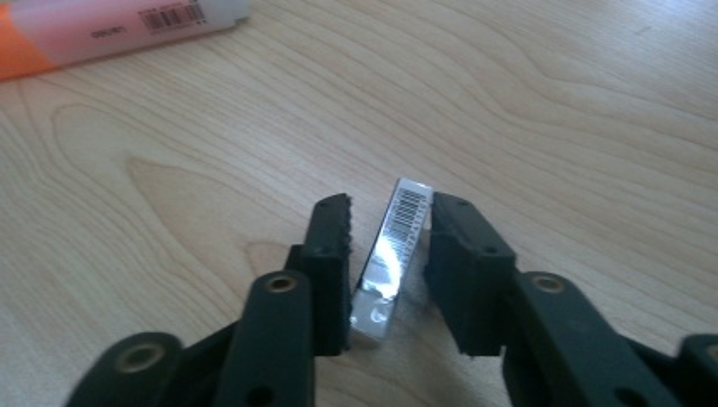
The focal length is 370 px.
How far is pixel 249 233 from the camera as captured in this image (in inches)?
4.57

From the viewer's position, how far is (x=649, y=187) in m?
0.121

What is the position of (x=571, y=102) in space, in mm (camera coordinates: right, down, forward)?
(80, -38, 137)

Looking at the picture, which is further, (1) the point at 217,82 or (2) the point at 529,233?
(1) the point at 217,82

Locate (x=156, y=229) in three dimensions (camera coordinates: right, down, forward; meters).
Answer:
(-0.064, 0.009, 0.117)

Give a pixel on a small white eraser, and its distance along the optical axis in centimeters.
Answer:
(392, 251), 9.6 centimeters

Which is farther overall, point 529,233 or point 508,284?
point 529,233

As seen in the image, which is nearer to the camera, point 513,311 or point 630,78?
point 513,311

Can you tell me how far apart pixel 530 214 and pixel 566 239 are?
1.3 cm

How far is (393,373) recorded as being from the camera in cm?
9.8

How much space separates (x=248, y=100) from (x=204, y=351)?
0.339ft

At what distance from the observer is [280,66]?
148mm

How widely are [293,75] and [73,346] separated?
0.374 feet

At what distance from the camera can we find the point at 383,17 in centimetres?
15.9

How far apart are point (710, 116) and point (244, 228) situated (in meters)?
0.169

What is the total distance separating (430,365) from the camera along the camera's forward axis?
0.098m

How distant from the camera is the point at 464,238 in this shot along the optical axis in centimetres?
7.5

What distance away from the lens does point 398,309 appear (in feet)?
0.346
